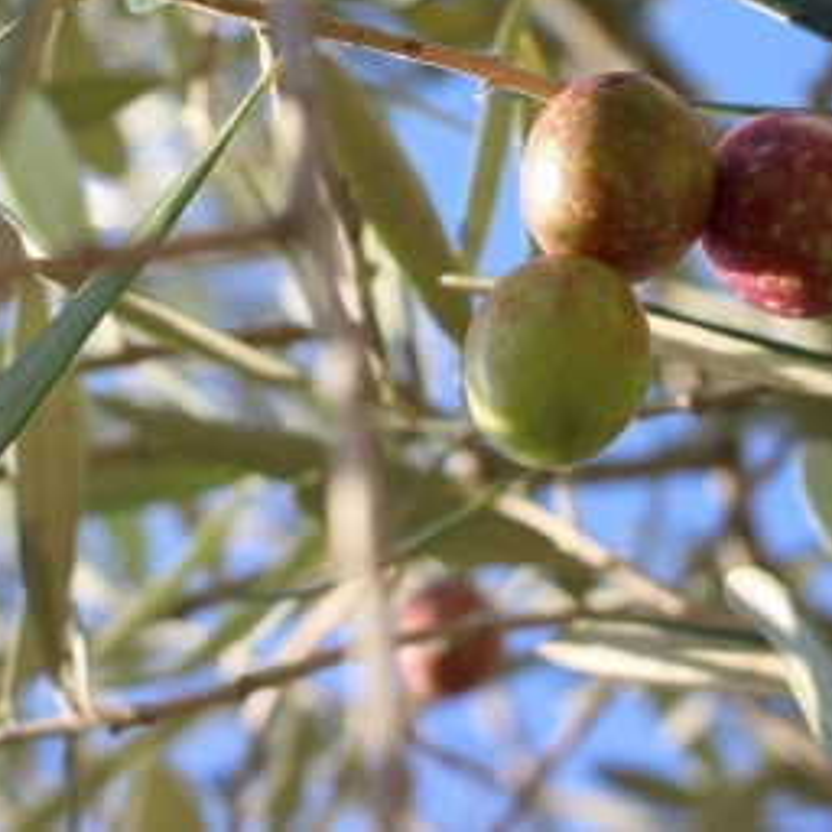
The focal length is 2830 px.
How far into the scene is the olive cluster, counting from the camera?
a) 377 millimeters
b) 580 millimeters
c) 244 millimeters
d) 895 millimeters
c) 244 millimeters
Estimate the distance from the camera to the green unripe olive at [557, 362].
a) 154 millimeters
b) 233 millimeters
b) 233 millimeters
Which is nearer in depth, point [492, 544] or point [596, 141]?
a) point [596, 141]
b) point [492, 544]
a) point [596, 141]
